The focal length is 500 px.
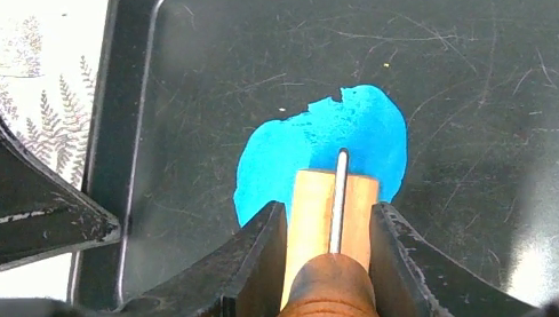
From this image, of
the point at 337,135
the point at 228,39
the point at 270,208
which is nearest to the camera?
the point at 270,208

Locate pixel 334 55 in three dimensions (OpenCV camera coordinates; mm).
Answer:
(31, -57, 270)

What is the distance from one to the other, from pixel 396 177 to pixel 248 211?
0.08 metres

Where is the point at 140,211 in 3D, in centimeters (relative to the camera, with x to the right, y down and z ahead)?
(-8.2, 3.1, 30.6)

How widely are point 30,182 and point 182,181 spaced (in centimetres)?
7.8

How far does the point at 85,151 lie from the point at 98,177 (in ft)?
0.12

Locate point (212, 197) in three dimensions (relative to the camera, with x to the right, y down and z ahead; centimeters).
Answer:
(-3.8, 2.2, 28.9)

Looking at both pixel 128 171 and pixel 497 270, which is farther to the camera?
pixel 128 171

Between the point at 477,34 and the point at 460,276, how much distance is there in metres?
0.19

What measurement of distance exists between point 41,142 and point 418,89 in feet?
0.81

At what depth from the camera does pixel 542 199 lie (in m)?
0.22

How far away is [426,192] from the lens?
24.4cm

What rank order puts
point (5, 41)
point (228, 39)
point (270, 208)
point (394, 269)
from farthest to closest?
point (5, 41) > point (228, 39) > point (270, 208) > point (394, 269)

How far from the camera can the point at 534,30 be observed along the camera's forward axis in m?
0.23

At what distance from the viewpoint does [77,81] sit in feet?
1.10

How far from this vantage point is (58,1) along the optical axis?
0.35 metres

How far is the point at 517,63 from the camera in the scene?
234mm

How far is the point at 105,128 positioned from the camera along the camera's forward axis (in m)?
0.30

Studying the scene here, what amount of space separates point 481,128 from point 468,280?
6.71 inches

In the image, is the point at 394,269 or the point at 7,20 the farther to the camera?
the point at 7,20

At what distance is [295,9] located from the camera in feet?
0.93

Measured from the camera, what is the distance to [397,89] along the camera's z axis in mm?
255

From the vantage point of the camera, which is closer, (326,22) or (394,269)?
(394,269)
